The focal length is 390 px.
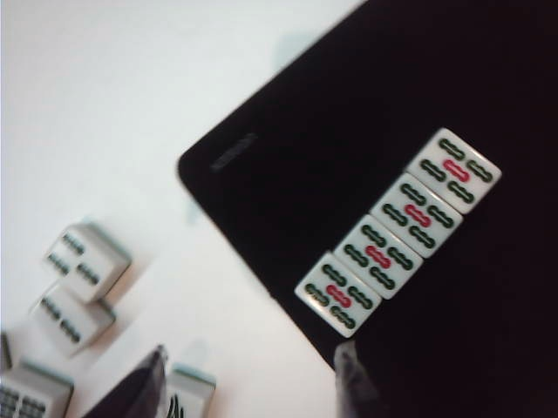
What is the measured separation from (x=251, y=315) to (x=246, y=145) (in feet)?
0.381

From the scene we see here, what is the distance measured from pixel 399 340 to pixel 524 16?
0.221 meters

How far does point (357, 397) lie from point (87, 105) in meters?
0.281

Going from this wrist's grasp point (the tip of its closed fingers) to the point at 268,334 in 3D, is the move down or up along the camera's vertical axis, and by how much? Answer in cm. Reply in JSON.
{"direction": "down", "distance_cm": 4.7}

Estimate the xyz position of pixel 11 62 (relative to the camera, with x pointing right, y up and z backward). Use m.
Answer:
(-0.203, 0.109, -0.292)

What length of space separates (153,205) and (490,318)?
23.4cm

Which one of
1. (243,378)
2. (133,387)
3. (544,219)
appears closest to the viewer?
(133,387)

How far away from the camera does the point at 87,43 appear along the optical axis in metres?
0.285

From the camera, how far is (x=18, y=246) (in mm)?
291

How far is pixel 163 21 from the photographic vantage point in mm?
279

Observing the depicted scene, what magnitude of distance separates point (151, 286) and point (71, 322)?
0.177 feet

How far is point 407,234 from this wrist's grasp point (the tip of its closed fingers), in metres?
0.163

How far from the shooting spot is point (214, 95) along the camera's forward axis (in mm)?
274

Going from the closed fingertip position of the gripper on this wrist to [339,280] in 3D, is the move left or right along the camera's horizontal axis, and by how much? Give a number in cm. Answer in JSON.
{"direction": "right", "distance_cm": 4.1}

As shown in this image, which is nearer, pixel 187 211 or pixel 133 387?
pixel 133 387

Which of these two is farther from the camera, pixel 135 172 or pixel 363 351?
pixel 135 172

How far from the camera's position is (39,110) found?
0.948 feet

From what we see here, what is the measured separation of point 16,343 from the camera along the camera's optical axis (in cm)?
29.1

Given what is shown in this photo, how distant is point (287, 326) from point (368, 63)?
0.600ft

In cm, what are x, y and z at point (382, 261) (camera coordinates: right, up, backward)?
(5.7, -3.1, -23.6)

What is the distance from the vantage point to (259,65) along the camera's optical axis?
27.1 centimetres

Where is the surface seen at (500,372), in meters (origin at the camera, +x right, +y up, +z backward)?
(0.134, -0.102, -0.249)

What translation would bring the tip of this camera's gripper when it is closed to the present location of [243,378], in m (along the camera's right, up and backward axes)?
(-0.020, -0.077, -0.176)

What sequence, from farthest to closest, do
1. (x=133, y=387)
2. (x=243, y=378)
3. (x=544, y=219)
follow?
(x=243, y=378), (x=544, y=219), (x=133, y=387)

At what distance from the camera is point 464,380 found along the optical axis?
0.825ft

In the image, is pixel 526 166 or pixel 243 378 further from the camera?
pixel 243 378

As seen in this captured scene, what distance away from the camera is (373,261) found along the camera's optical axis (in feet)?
0.776
